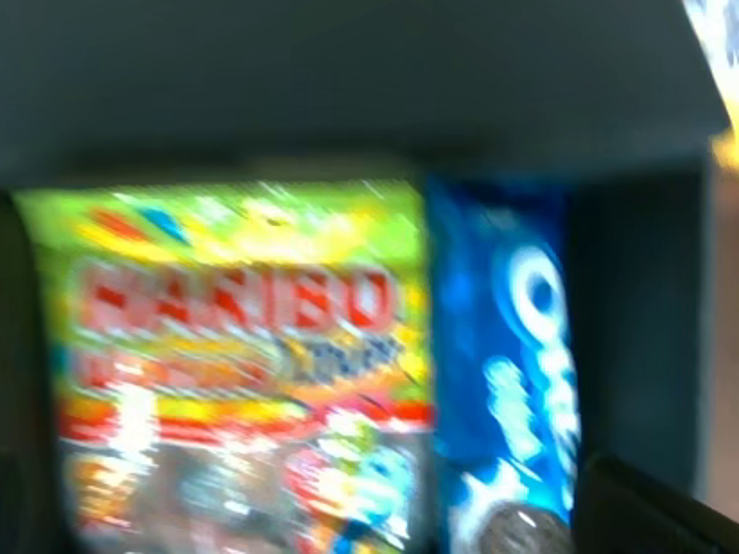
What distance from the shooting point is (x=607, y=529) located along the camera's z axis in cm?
9.2

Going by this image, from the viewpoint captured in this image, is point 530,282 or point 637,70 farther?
point 530,282

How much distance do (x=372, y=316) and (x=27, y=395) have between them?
115 millimetres

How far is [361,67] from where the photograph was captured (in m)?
0.141

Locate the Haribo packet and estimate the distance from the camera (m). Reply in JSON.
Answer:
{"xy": [230, 368], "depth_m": 0.190}

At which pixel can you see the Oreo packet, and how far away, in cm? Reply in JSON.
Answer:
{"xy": [506, 386], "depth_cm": 18.9}

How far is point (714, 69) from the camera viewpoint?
21.7 cm

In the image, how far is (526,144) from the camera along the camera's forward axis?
14.3 centimetres

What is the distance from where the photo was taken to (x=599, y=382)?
0.198 m

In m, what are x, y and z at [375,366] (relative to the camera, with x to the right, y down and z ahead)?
(0.001, 0.031, 0.204)

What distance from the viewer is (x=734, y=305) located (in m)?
0.251

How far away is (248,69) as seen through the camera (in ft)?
0.449

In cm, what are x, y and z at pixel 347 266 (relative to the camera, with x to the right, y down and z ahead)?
(-0.8, -0.4, 20.1)

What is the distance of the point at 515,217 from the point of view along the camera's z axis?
0.192 metres

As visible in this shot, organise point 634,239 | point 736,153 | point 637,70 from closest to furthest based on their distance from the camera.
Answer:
1. point 637,70
2. point 634,239
3. point 736,153

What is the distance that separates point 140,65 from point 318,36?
4.4 centimetres

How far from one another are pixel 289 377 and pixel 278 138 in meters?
0.092

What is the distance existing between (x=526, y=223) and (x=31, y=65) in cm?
14.8

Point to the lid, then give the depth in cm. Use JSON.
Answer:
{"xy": [327, 45], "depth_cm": 14.2}

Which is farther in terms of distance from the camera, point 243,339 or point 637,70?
point 243,339
